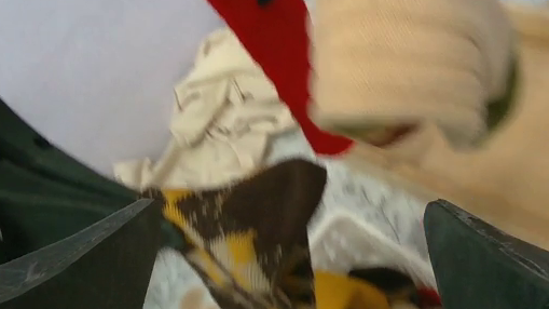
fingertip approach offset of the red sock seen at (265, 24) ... 16 centimeters
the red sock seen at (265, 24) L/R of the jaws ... left
